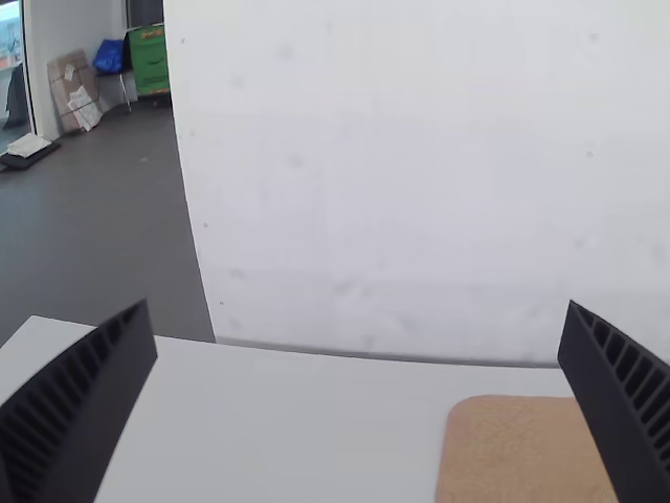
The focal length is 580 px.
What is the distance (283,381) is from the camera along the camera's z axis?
0.560 meters

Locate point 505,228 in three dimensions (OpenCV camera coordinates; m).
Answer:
(0.201, -0.046, 0.786)

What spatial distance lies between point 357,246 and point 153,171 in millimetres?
2740

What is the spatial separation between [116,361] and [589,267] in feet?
2.539

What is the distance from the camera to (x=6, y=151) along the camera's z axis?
3515 millimetres

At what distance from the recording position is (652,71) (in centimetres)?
62.1

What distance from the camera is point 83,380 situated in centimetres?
9.7

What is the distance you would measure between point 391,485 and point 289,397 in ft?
0.481

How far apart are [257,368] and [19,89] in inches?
171.88

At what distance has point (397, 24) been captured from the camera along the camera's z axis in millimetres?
679

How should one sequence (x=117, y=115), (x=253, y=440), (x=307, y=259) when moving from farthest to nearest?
(x=117, y=115) > (x=307, y=259) > (x=253, y=440)

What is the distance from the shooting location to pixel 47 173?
3426mm

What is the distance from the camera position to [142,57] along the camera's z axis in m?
4.212

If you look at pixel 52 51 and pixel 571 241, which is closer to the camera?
pixel 571 241

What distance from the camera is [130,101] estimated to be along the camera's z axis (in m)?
4.433

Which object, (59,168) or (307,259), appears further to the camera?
(59,168)

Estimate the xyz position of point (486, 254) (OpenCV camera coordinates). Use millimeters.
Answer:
(179, -11, 812)

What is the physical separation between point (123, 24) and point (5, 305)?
3253mm

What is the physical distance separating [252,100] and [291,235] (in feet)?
0.705

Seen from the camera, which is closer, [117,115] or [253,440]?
[253,440]

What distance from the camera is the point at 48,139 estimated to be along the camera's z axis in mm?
3906

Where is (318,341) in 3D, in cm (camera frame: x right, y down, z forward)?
(-7.0, 13.1, 95.1)

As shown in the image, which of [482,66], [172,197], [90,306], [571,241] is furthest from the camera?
[172,197]
